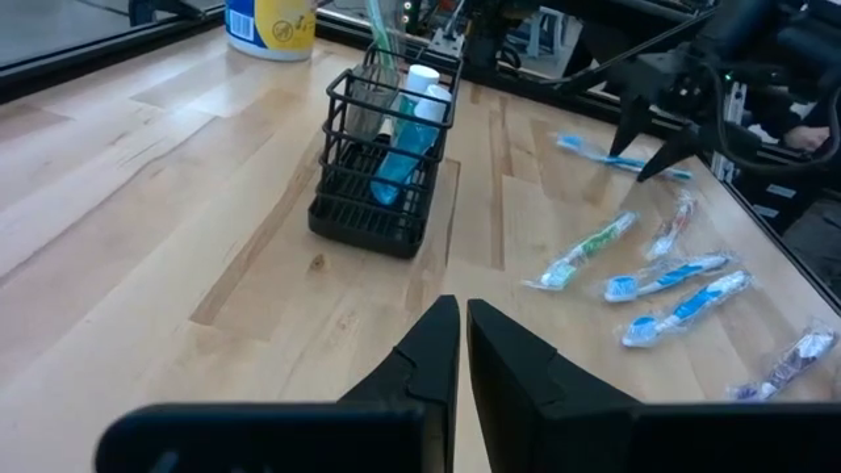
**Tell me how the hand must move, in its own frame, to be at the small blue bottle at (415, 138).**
Left 0.6 inches, then up 0.9 inches, then forward 7.5 inches.

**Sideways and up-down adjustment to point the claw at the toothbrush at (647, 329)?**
Right 5.3 inches, then down 3.7 inches.

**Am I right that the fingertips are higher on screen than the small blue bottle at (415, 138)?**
No.

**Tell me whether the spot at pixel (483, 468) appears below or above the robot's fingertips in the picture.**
Below.

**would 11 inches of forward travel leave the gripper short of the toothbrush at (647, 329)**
No.

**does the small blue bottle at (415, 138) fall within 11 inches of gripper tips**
Yes.

